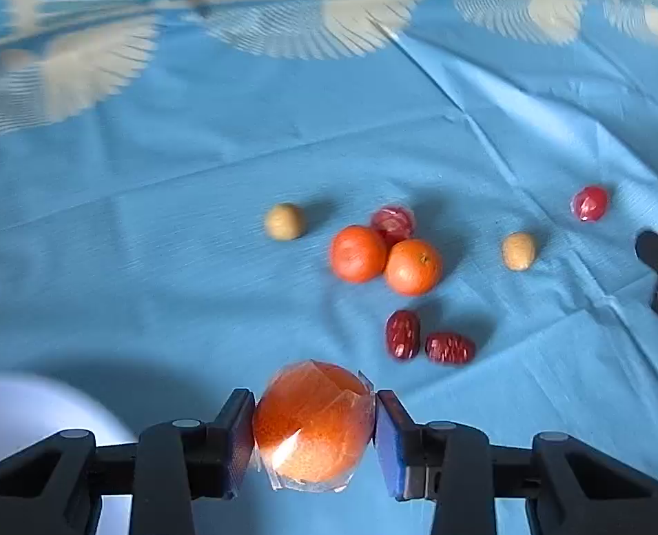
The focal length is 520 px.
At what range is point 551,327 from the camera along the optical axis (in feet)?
1.088

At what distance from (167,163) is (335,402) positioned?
11.87 inches

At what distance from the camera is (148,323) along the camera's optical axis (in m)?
0.302

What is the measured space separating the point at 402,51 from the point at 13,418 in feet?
1.559

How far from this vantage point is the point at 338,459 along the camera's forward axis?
0.128 metres

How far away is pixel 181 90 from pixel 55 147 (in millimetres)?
123

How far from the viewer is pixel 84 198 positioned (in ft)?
1.148

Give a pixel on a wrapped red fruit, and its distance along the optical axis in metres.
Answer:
[392,223], 0.337 metres

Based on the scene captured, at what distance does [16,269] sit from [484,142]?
393mm

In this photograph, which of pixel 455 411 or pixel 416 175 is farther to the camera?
pixel 416 175

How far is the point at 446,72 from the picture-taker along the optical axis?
0.485 metres

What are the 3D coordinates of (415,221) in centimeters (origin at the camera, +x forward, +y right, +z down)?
(34.7, 5.9, -3.1)

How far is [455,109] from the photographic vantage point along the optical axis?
0.453 m

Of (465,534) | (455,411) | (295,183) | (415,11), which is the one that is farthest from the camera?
(415,11)

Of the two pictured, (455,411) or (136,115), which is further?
(136,115)

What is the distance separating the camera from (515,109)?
0.464 meters

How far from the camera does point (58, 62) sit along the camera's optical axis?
42.8 cm

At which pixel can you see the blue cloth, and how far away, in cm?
[125, 266], 32.3 cm

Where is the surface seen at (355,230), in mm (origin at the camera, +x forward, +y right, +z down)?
(325, 17, -23)
